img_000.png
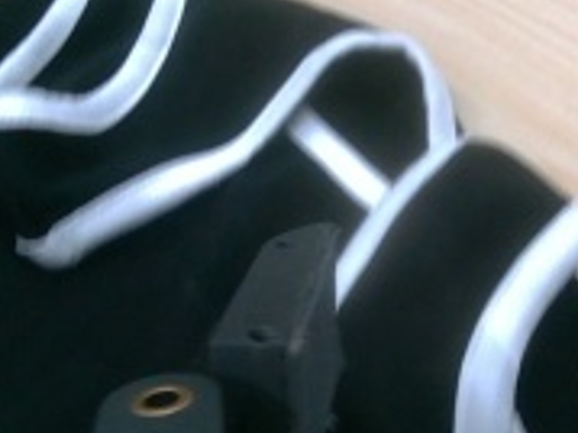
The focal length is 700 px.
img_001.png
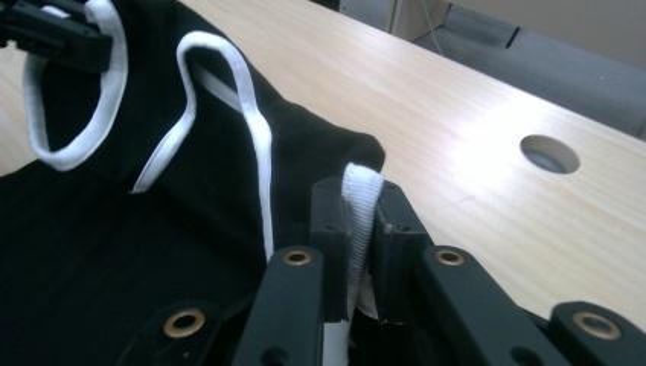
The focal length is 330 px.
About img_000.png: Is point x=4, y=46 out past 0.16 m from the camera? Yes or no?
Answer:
yes
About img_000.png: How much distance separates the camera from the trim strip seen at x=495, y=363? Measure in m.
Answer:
~0.153 m
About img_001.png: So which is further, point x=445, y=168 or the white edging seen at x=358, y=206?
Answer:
point x=445, y=168
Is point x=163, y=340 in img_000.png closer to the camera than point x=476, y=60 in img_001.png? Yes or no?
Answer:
yes
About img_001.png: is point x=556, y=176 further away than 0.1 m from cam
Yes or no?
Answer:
yes
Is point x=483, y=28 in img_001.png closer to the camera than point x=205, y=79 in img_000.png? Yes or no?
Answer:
no
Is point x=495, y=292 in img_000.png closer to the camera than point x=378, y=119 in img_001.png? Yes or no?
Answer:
yes
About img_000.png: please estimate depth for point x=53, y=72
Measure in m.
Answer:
~0.253 m
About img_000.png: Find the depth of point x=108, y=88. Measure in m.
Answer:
~0.233 m
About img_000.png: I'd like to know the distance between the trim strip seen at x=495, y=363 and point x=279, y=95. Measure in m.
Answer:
~0.111 m
